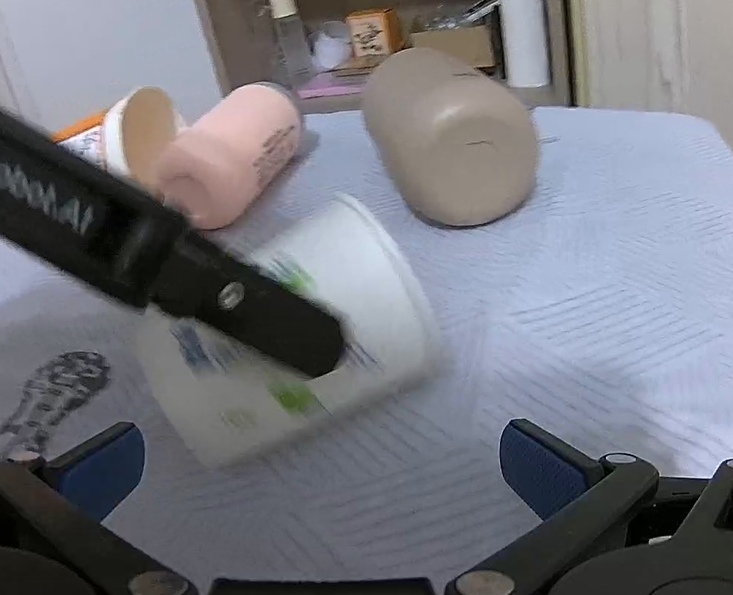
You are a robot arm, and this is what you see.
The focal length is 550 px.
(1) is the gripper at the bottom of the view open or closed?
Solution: it's open, with its two fingers spread apart.
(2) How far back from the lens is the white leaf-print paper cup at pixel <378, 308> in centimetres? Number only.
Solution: 14.1
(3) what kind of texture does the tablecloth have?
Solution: patches of raised parallel lines
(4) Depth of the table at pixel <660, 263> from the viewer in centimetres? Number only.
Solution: 23.0
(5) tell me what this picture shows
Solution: several cup-like containers lie on their sides on a pale cloth-covered table, with a black robot arm reaching across a white one and another gripper's fingers at the bottom edge.
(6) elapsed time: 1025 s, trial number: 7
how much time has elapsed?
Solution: 1025 s
